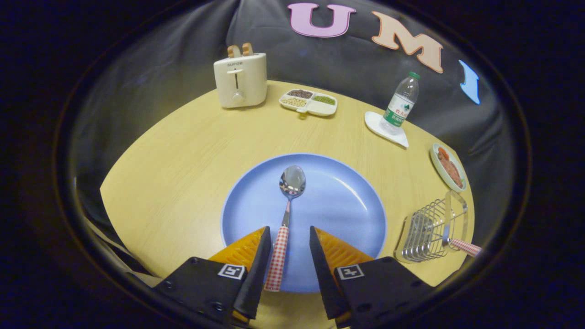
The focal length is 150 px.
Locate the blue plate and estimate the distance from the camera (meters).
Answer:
(338,205), 0.203 meters

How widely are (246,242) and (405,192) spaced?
0.299 meters

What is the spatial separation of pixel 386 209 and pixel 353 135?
21.4 centimetres

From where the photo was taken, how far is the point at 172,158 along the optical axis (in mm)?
239

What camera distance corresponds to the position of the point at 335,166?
229mm

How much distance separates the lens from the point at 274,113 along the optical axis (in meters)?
0.360

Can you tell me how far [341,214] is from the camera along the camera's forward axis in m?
0.196

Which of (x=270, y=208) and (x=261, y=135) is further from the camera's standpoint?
(x=261, y=135)

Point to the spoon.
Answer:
[284,224]

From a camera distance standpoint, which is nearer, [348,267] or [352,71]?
[348,267]

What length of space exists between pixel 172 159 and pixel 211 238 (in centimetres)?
21.1

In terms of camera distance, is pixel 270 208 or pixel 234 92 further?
pixel 234 92

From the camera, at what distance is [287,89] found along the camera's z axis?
0.471 meters

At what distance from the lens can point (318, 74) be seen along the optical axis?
0.508 m

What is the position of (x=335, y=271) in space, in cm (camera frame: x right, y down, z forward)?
(2.3, 6.8, 6.5)

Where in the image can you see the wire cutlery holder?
[431,228]

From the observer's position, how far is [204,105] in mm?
374

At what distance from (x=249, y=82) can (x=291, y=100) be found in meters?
0.136

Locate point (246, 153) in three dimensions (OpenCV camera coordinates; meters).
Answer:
(-0.091, -0.037, 0.267)

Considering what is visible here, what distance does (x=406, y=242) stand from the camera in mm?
152
